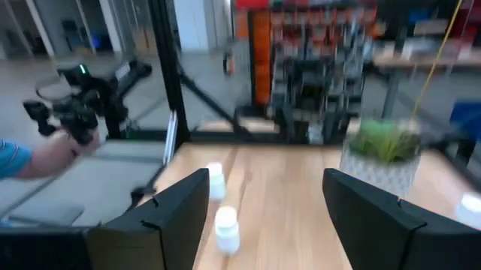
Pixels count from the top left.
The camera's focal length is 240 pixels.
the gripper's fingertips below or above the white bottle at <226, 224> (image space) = above
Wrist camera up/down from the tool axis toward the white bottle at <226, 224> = down
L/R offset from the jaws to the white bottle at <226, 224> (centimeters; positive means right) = -4
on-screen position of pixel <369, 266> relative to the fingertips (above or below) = below
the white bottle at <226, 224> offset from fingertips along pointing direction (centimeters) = 22
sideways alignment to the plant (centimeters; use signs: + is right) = 23
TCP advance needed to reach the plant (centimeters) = 29
